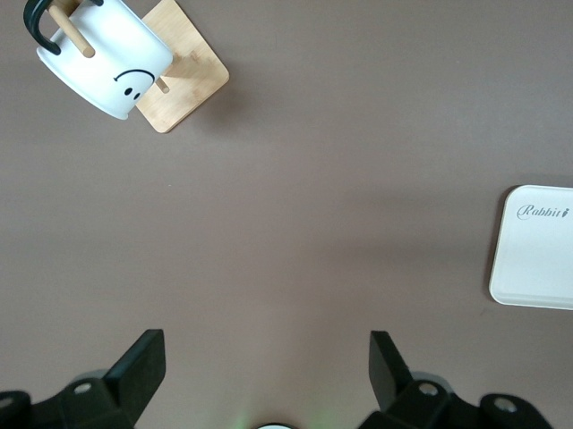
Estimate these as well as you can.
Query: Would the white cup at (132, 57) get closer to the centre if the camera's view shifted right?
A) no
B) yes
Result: A)
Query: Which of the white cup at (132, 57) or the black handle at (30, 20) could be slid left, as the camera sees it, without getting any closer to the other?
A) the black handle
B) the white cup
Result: A)
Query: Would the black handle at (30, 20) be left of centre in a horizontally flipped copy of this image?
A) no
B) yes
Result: A)
